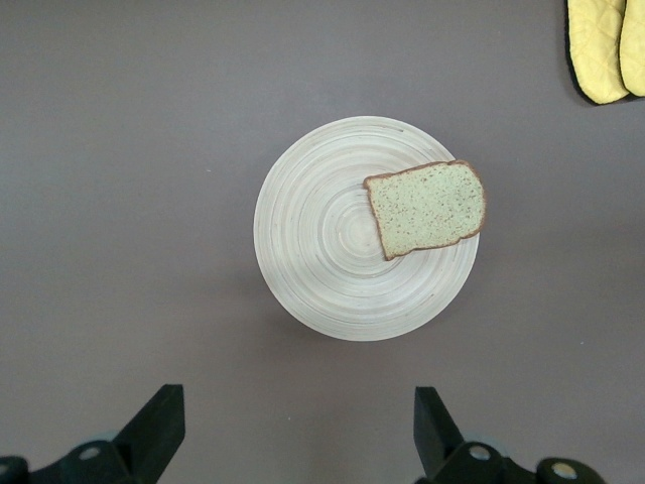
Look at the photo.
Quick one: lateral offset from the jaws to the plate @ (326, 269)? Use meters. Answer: Right 0.010 m
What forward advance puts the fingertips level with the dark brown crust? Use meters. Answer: ~0.327 m
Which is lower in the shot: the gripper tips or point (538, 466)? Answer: Point (538, 466)
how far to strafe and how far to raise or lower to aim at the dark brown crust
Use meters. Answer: Right 0.169 m, up 0.138 m
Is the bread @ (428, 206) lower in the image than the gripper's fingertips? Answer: No
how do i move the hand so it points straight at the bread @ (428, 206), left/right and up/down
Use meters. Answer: Right 0.141 m, up 0.084 m
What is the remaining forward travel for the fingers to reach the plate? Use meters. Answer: ~0.383 m
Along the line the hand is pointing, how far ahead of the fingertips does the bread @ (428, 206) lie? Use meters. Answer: ~0.343 m
